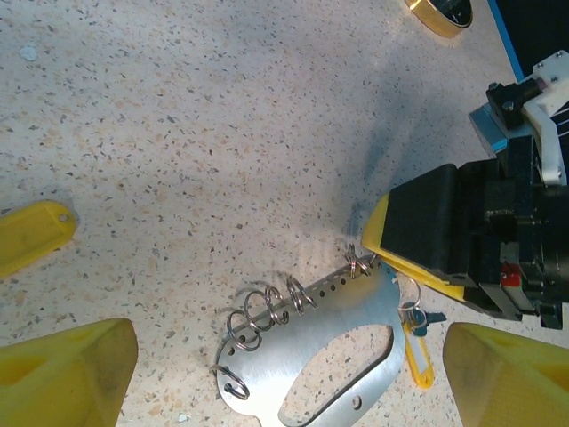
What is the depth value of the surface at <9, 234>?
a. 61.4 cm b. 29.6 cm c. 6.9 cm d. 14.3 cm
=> d. 14.3 cm
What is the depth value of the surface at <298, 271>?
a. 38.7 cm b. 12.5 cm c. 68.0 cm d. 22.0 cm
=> d. 22.0 cm
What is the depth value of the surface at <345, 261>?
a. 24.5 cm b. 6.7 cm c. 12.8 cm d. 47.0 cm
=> a. 24.5 cm
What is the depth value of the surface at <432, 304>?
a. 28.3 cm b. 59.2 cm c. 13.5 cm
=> a. 28.3 cm
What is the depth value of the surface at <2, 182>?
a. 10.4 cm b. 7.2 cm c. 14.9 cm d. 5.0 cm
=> c. 14.9 cm
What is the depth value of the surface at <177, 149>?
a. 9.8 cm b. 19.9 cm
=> b. 19.9 cm
